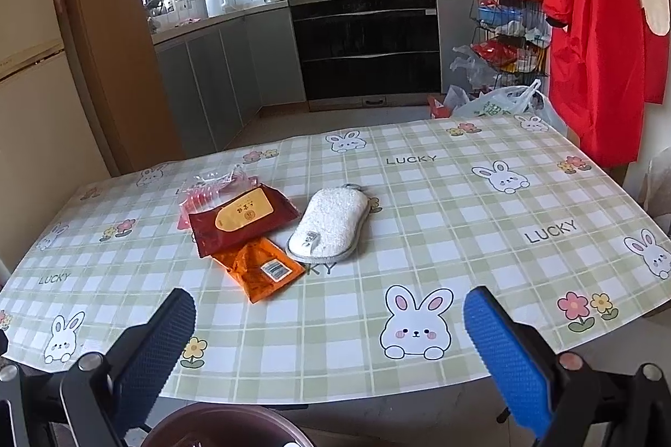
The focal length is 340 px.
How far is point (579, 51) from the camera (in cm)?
57.5
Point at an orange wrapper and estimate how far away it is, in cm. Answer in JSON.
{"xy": [264, 269], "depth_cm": 41.5}
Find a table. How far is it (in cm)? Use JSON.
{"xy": [521, 258], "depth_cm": 36.5}
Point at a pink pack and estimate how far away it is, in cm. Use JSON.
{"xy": [210, 192], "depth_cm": 55.9}
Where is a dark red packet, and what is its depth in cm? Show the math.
Location: (242, 220)
Edge pixels: (194, 238), (287, 199)
Apparent size = sqrt((287 - 194)^2 + (238 - 199)^2) = 101 px
Actual size: about 14.8 cm
Depth = focal length * actual size / apparent size = 340 * 14.8 / 101 = 49.8 cm
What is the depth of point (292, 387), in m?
0.281
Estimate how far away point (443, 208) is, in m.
0.470
